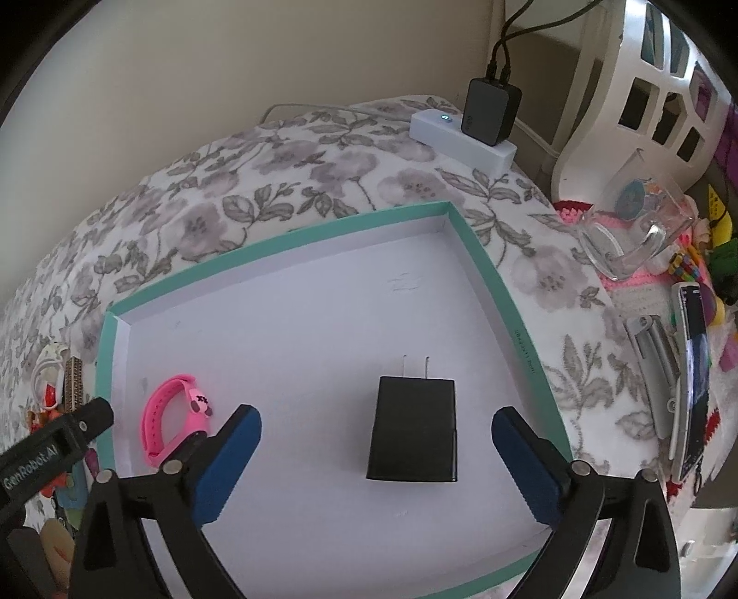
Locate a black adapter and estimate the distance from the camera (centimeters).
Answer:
(491, 111), 19.1 centimeters

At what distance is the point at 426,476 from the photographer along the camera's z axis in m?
0.11

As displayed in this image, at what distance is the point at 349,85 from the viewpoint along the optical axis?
32.2cm

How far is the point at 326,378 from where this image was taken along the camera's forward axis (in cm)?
16.5

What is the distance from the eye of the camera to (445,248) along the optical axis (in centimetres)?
20.2

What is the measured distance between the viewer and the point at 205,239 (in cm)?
22.3

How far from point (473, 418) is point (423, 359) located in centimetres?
4.7

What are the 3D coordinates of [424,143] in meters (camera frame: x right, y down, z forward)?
(0.056, -0.205, 0.271)

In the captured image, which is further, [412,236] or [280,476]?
[412,236]

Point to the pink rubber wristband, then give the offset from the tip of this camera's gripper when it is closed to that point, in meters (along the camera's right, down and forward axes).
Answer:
(169,425), offset (-0.145, 0.035, 0.023)

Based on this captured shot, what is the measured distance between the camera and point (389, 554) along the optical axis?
0.397ft

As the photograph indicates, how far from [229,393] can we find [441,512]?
0.15m

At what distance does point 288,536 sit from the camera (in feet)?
0.41

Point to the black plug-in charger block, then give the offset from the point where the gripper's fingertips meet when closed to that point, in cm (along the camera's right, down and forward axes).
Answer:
(414,428), offset (1.8, 1.1, -0.5)

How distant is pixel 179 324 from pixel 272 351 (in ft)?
0.29

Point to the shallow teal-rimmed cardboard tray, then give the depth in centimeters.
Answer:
(521, 333), 14.7 centimeters

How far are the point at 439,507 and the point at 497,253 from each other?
183 mm

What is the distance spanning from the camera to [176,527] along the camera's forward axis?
40 mm

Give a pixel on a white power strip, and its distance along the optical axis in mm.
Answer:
(461, 138), 235 mm

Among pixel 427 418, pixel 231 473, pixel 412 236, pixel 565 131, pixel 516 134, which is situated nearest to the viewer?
pixel 231 473

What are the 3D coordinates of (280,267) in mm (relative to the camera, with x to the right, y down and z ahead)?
(-69, -42, 197)

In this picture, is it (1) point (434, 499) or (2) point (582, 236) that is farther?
(2) point (582, 236)
